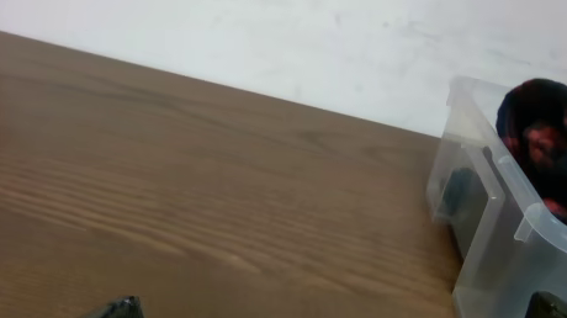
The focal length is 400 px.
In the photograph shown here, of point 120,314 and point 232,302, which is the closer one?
point 120,314

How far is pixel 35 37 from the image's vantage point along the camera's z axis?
0.659 m

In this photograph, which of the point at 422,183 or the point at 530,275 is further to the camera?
the point at 422,183

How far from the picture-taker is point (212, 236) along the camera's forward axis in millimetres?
349

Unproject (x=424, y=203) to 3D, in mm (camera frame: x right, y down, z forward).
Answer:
(162, 51, 442)

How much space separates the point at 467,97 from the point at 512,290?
0.625 ft

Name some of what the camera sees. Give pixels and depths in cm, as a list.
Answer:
- white wall (360, 25): 55.7 cm

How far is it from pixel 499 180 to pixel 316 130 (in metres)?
0.314

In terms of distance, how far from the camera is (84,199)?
1.193 ft

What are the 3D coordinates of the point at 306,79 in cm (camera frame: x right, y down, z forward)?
(3.6, -12.0, 61.0)

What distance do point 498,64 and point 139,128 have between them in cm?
48.5

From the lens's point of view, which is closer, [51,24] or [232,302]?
[232,302]

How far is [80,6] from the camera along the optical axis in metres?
0.623

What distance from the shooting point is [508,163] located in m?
0.258

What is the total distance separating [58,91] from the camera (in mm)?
524

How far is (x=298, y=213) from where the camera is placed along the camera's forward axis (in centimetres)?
39.3

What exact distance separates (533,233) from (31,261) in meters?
0.333

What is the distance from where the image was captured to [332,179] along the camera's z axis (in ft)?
1.495
